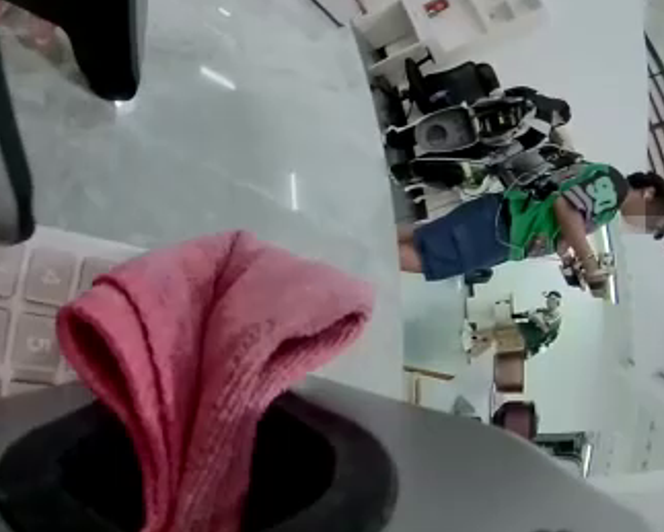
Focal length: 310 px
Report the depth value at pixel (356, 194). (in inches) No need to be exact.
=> 13 inches.
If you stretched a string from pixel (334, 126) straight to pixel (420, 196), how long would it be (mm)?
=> 3180 millimeters.
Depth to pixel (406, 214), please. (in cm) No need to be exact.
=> 301 centimeters.
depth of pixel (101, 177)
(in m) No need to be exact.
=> 0.11 meters.
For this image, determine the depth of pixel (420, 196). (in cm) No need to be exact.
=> 330 centimeters.
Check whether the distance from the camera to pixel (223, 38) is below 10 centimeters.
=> No.
